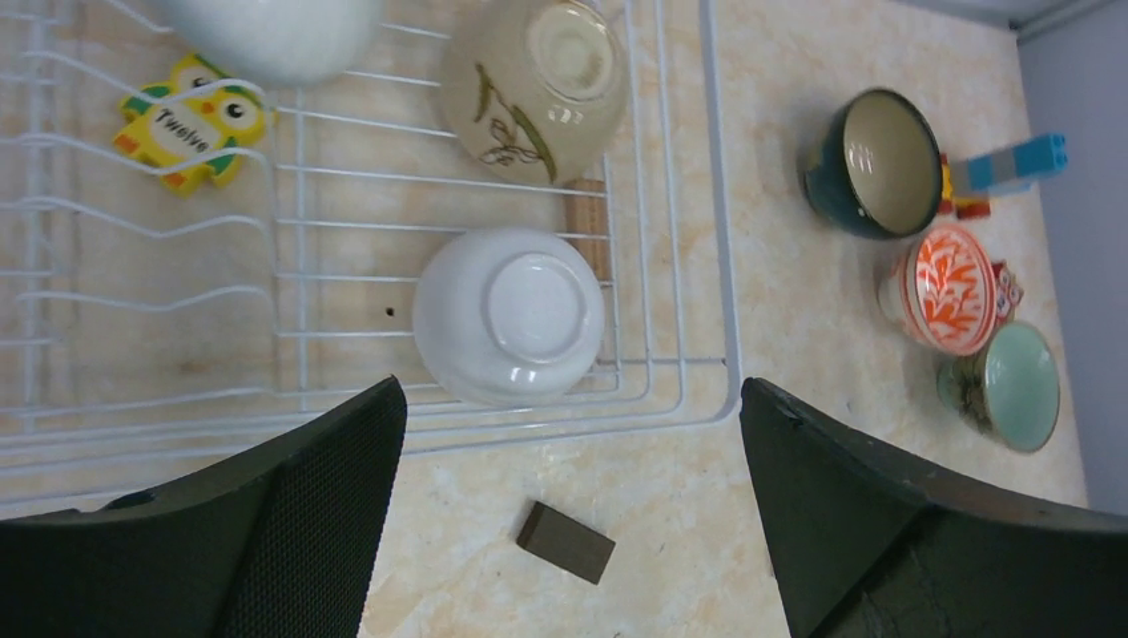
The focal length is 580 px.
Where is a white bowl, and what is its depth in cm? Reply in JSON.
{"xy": [507, 313], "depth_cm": 29.3}
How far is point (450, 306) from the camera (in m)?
0.291
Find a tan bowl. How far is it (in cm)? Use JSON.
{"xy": [534, 60], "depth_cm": 30.1}
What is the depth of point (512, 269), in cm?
29.5
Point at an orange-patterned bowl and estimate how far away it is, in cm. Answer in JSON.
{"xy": [938, 286], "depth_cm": 54.1}
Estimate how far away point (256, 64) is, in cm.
25.6
